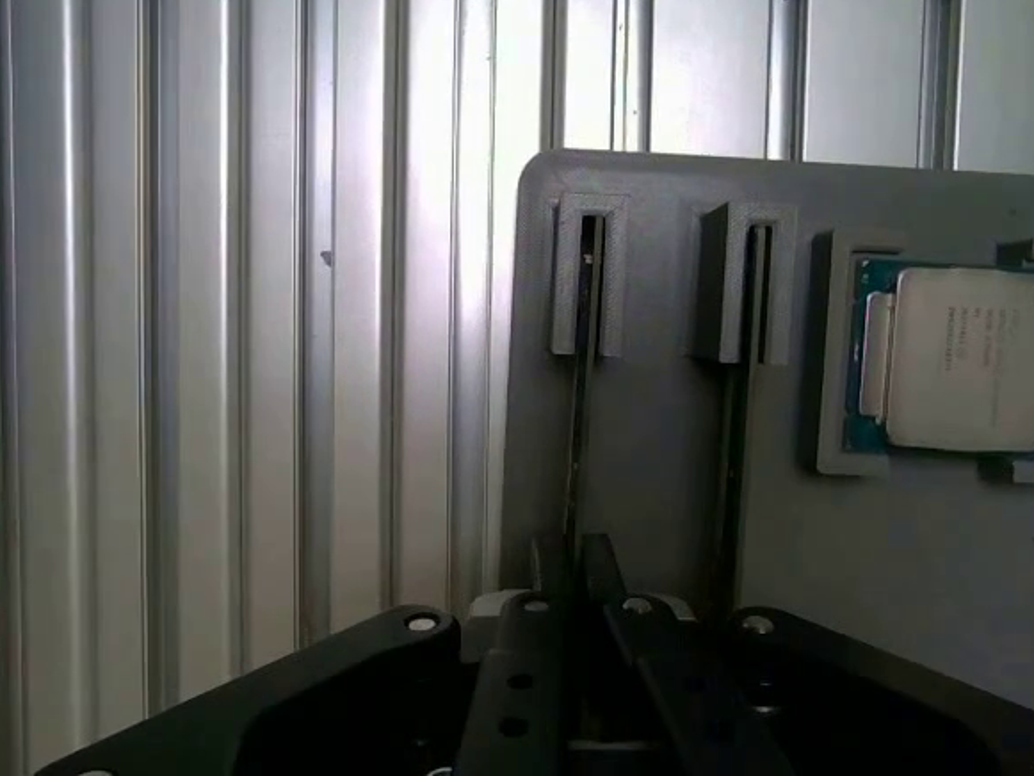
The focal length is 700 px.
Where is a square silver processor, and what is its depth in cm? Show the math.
Location: (967, 374)
Edges: (959, 449), (972, 270)
Size in pixels = sqrt((972 - 959)^2 + (449 - 270)^2) = 179 px
Real size ≈ 4.2 cm
Depth = focal length * real size / size in pixels = 700 * 4.2 / 179 = 16.4 cm
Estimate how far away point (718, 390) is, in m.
0.173
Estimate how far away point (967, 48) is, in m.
0.178
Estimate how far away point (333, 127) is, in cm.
18.0
